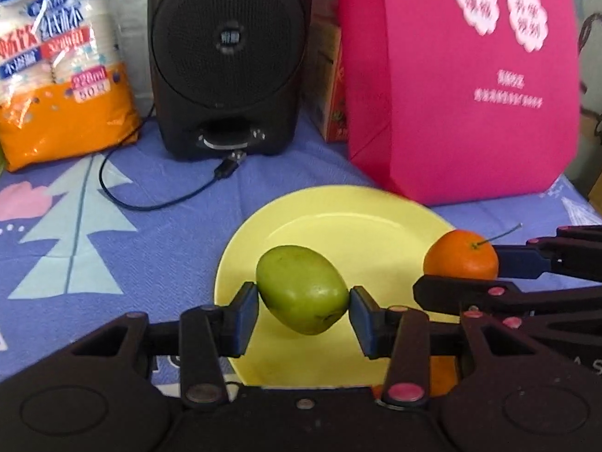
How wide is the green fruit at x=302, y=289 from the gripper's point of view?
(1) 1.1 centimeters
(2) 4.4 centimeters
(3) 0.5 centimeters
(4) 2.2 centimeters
2
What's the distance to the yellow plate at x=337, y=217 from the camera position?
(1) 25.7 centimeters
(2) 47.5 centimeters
1
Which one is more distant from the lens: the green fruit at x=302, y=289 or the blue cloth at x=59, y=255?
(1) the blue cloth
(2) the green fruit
1
